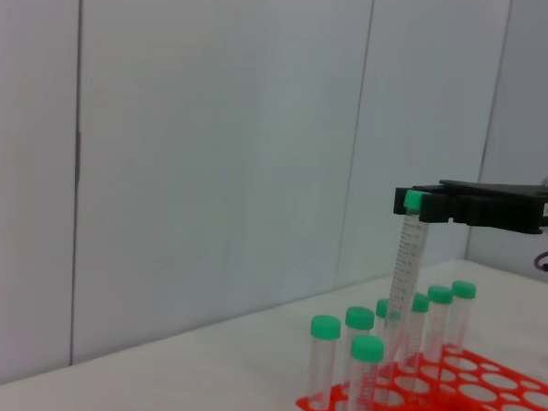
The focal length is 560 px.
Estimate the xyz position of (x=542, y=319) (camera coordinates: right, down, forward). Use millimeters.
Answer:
(369, 158, 787)

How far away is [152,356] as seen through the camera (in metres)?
0.55

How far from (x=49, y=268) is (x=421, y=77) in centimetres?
57.4

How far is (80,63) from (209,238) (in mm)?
229

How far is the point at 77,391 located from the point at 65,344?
0.192 feet

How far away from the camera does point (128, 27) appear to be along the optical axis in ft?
1.62

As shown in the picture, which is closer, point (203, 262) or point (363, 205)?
point (203, 262)

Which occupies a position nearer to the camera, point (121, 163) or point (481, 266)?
point (121, 163)

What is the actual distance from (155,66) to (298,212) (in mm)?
270

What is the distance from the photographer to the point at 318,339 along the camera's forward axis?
391 millimetres

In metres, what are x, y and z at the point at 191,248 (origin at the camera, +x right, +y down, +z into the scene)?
(-0.089, 0.046, 0.601)

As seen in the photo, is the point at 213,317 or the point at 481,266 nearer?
the point at 213,317

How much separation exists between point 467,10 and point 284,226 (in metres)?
0.45

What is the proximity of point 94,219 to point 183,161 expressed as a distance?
4.20 inches

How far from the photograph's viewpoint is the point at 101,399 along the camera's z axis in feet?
1.55

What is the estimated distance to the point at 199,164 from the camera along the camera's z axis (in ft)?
1.91

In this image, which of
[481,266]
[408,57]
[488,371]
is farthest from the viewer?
[481,266]

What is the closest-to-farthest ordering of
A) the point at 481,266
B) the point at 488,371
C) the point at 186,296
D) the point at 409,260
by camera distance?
1. the point at 409,260
2. the point at 488,371
3. the point at 186,296
4. the point at 481,266

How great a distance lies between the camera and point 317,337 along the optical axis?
0.39 metres

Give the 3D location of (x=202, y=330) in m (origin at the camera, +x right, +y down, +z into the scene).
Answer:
(-0.079, 0.139, 0.622)

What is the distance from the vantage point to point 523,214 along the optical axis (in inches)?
14.81

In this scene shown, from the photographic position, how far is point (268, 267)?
2.275ft

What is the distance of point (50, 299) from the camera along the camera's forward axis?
50.4 cm
